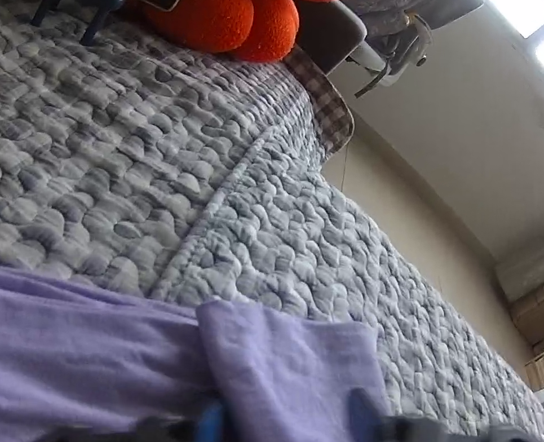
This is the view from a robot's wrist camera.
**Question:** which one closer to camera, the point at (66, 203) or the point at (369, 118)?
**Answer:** The point at (66, 203)

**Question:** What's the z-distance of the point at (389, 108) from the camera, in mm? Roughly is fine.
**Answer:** 2221 millimeters

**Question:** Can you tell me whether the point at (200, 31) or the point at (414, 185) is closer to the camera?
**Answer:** The point at (200, 31)

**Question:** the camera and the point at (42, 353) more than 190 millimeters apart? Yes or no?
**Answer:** No

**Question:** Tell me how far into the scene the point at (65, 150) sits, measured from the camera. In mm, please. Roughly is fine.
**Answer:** 237 millimeters

